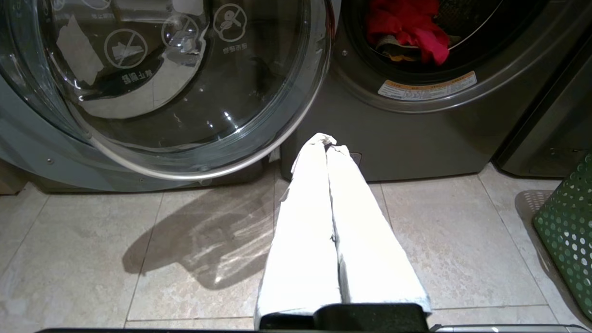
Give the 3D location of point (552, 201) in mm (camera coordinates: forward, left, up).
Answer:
(838, -699, -95)

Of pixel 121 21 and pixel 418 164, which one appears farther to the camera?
pixel 418 164

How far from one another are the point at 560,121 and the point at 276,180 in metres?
0.84

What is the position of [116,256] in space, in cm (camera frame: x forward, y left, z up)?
(87.6, 51.1, -25.6)

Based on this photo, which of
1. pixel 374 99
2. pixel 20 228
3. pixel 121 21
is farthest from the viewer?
pixel 20 228

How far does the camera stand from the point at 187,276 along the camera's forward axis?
83.7 cm

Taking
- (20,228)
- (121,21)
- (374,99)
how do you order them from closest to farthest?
(121,21) → (374,99) → (20,228)

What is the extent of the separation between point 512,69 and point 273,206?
2.379ft

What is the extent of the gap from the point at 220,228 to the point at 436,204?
67.0 centimetres

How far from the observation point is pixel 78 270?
0.85 metres

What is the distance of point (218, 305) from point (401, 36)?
817 mm

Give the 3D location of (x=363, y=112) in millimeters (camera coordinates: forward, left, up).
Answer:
(779, -167, 136)

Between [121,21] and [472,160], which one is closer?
[121,21]

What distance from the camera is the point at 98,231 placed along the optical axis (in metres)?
0.93

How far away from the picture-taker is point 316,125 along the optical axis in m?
0.81

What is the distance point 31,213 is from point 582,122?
1.65 metres

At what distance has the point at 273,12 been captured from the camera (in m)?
0.60

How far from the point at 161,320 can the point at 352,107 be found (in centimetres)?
70.9

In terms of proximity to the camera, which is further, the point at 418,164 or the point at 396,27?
the point at 418,164

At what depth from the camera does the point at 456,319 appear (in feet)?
2.40

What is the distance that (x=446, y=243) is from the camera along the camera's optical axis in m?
0.88

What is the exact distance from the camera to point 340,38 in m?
0.67

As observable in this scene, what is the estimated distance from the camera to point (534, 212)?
960 millimetres
